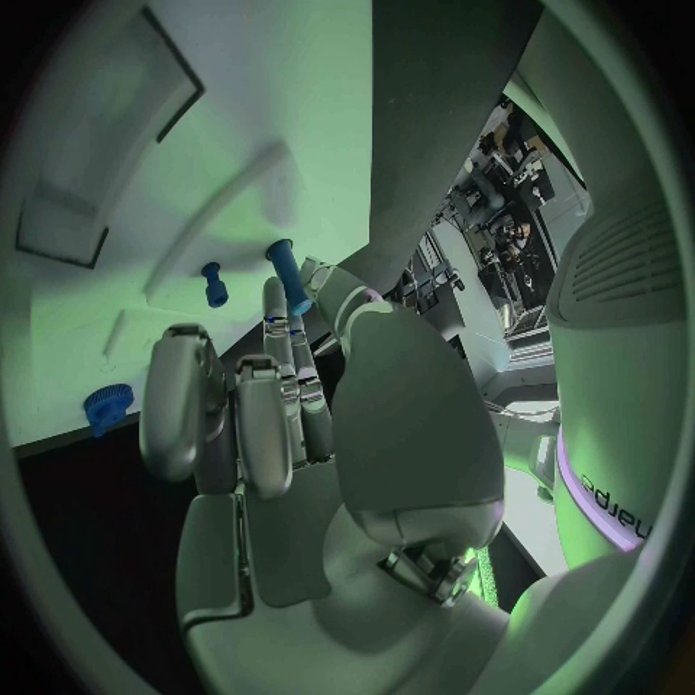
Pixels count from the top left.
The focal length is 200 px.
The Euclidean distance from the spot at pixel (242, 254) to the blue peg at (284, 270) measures 0.030 meters.
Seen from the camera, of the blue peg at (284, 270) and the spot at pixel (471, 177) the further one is the spot at pixel (471, 177).
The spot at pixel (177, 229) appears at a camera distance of 0.070 meters.
